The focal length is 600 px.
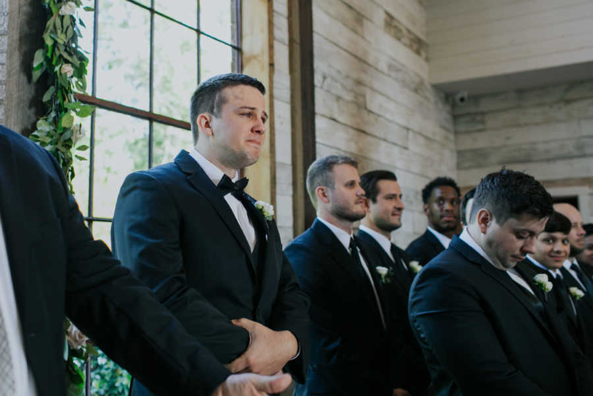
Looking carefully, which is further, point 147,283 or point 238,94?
point 238,94

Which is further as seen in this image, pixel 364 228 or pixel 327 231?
pixel 364 228

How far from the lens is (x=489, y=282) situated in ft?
7.20

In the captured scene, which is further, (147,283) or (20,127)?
(20,127)

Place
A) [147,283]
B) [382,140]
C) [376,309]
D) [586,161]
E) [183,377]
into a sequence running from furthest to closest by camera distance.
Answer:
[586,161]
[382,140]
[376,309]
[147,283]
[183,377]

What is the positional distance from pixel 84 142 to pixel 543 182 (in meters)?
5.51

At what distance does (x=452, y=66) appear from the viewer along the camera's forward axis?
662 centimetres

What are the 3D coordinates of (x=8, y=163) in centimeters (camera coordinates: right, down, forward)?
(-49, -6, 101)

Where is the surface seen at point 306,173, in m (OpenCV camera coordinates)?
(0.07, -0.16, 4.09)

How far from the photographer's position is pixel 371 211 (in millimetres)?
3990

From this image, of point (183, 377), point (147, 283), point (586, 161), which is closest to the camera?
point (183, 377)

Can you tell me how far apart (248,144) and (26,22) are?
3.27 feet

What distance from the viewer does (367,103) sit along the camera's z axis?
5.23 m

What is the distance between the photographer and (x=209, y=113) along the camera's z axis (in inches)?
83.3

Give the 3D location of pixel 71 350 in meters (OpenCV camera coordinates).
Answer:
(-0.81, 0.55, 2.14)

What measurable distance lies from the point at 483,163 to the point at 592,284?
10.5 ft

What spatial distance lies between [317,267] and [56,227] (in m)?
1.97

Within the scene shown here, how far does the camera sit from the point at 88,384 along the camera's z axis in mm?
2635

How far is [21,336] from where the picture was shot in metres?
0.94

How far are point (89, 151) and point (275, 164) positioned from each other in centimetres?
133

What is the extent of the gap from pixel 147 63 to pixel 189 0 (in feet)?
1.96

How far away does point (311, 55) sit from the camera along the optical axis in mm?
4355

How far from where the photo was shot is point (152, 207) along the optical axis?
178 cm
